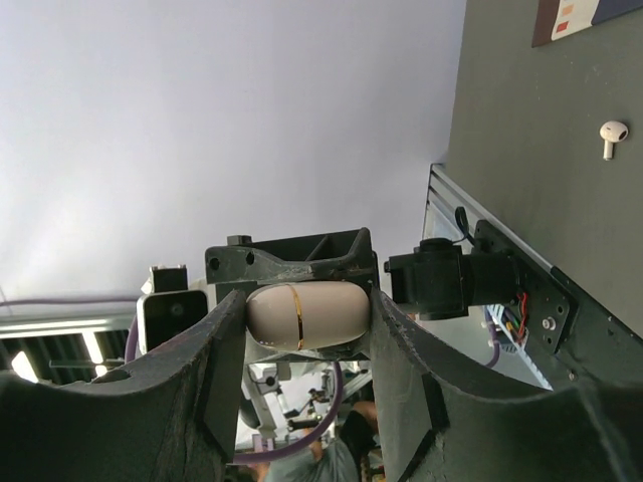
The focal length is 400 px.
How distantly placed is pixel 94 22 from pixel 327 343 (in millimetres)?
644

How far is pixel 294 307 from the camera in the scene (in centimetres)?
13.1

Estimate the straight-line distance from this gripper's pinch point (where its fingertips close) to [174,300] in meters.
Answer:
0.143

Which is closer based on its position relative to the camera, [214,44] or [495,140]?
[495,140]

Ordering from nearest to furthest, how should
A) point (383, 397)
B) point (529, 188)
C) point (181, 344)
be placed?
1. point (181, 344)
2. point (383, 397)
3. point (529, 188)

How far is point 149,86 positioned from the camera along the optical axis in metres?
0.609

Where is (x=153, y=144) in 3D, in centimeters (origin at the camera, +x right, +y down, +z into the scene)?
(-28.0, -16.7, 65.1)

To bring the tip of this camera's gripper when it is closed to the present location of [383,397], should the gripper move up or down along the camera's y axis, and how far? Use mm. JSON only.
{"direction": "down", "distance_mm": 23}

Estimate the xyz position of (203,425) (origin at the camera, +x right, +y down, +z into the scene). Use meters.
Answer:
(-0.024, 0.036, 0.079)

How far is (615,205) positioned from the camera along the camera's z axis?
0.324m

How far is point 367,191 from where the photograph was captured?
73.0 centimetres

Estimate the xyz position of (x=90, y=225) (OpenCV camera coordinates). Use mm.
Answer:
(-418, -34, 709)

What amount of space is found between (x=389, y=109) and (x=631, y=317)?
0.469 meters

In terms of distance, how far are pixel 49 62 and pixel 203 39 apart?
0.758 ft

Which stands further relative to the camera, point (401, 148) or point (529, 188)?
point (401, 148)

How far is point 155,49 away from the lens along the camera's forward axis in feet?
1.921

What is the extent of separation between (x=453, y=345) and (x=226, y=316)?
2.089 feet

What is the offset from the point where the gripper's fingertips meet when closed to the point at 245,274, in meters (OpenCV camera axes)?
(-0.038, -0.003, 0.071)

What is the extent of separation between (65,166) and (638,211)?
0.769 m

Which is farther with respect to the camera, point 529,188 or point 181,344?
point 529,188

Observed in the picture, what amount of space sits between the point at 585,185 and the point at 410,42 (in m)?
0.382

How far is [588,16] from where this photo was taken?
334mm

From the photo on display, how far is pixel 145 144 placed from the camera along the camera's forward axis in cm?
65.0

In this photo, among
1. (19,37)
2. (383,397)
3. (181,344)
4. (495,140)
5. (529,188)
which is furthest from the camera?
(19,37)

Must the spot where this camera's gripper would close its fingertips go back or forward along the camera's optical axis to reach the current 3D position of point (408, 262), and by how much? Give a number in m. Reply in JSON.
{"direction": "forward", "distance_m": 0.285}

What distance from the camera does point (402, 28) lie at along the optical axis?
0.603 metres

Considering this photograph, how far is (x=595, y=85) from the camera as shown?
13.23 inches
